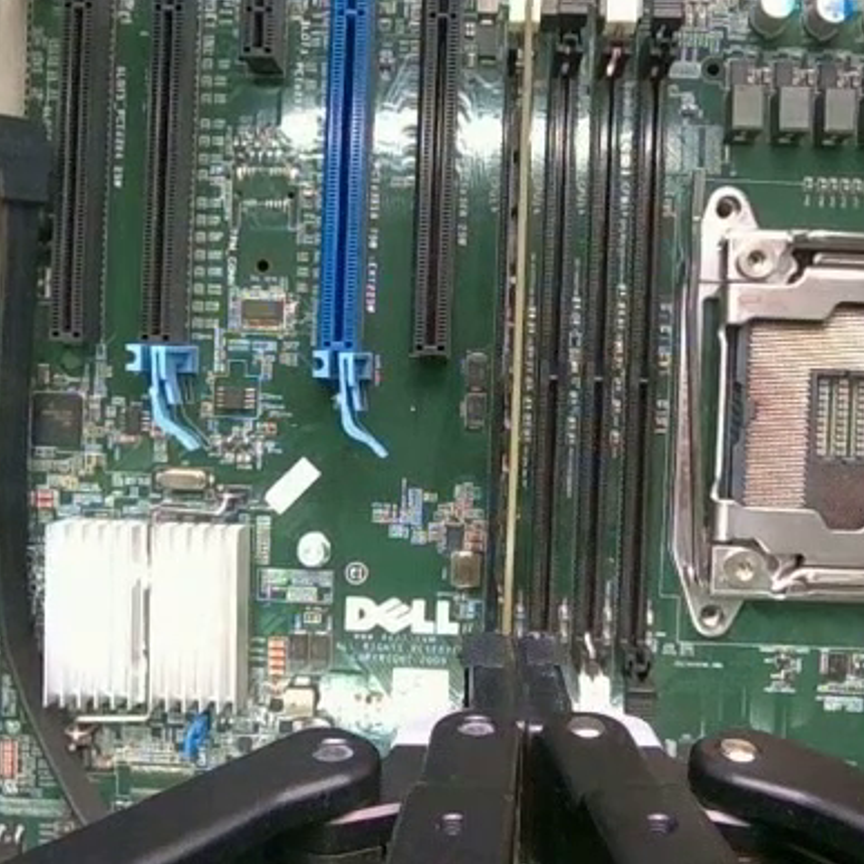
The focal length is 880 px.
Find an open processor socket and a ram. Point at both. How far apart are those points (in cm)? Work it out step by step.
Open processor socket: pixel (849, 414), depth ~ 20.3 cm
Ram: pixel (519, 293), depth ~ 19.9 cm
Gap in the image plane ~ 8.2 cm
Depth gap = 20.3 - 19.9 = 0.4 cm
Straight-line distance = sqrt(gap in the image plane**2 + depth gap**2) = sqrt(8.2**2 + 0.4**2) = 8.2 cm
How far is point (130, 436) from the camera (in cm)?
20.5
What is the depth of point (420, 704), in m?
0.206
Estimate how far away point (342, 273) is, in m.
0.199
